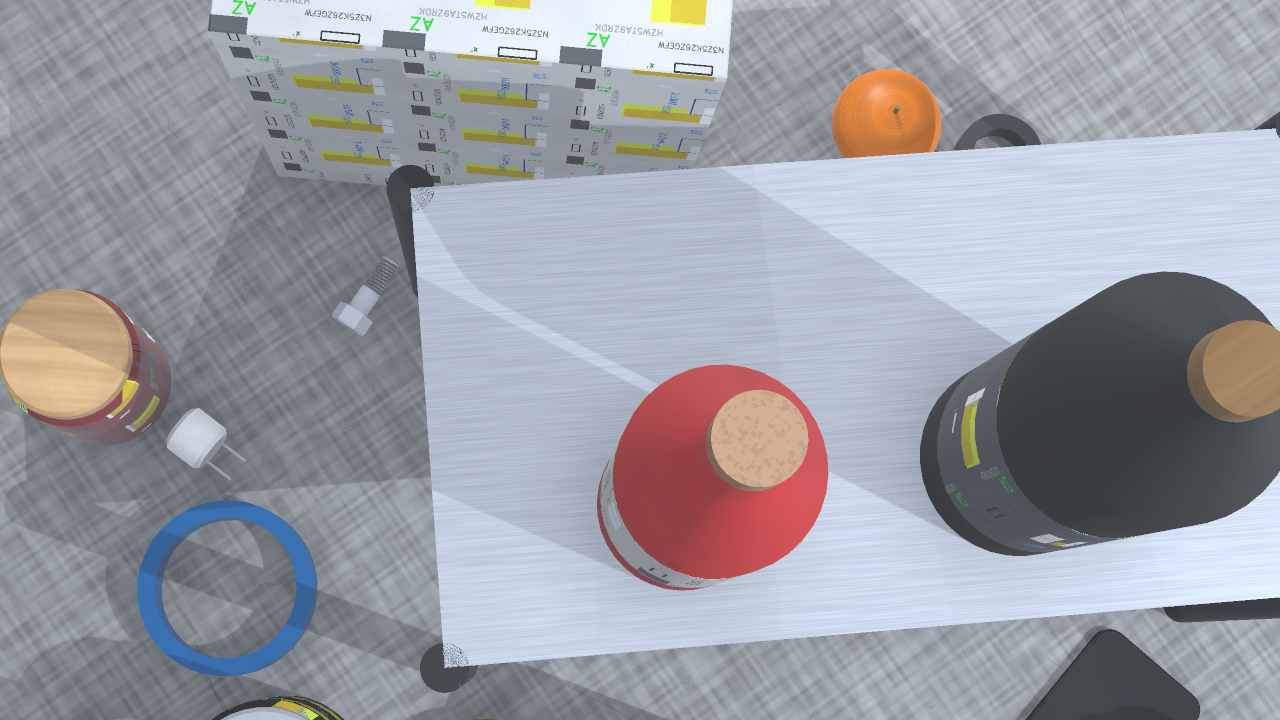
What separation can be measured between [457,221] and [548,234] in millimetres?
41

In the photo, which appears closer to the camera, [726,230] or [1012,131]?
[726,230]

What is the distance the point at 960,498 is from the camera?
0.91m

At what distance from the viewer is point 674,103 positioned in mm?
1005

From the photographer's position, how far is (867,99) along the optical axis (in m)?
1.20

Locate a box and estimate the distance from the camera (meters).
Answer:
(476,85), 1.000 meters

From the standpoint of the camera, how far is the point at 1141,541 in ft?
3.20

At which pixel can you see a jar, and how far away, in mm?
(84, 367), 1084 mm

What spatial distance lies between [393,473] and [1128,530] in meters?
0.54

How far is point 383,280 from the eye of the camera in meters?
1.22

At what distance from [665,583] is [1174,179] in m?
0.30

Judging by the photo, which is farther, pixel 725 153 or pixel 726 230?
pixel 725 153

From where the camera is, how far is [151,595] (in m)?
1.17

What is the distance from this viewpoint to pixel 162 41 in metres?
1.24

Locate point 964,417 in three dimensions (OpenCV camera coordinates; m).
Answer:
(0.131, 0.023, 0.881)

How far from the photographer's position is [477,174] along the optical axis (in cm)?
118.8

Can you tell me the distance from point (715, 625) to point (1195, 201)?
294mm

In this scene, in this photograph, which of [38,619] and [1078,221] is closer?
[1078,221]

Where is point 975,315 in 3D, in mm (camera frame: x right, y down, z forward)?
(152, -20, 983)
